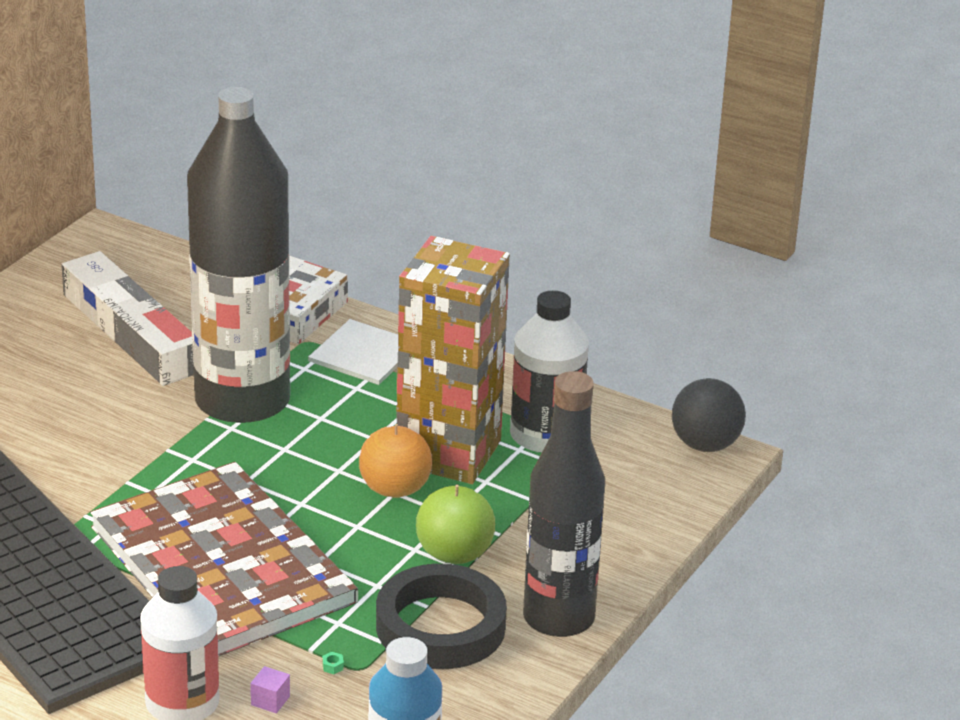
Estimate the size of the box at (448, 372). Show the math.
Real size ≈ 21.1 cm
Opposite edges: (444, 476), (455, 241)
Apparent size = √((455 − 444)² + (476 − 241)²) = 235 px
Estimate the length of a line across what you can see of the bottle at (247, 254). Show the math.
Real size ≈ 8.7 cm
Opposite edges: (189, 255), (288, 254)
Apparent size = √((288 − 189)² + (255 − 254)²) = 99 px
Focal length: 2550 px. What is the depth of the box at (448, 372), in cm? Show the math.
Depth = focal length × real size / apparent size = 2550 × 21.1 / 235 = 229.0 cm
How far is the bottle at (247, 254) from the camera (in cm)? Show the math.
Depth = focal length × real size / apparent size = 2550 × 8.7 / 99 = 224.1 cm
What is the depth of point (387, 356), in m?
2.404
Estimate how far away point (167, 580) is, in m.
1.934
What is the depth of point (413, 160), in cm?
449.2
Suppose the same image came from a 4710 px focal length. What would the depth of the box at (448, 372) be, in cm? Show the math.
Depth = focal length × real size / apparent size = 4710 × 21.1 / 235 = 422.9 cm
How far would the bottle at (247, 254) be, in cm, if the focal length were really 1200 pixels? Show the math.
Depth = focal length × real size / apparent size = 1200 × 8.7 / 99 = 105.5 cm
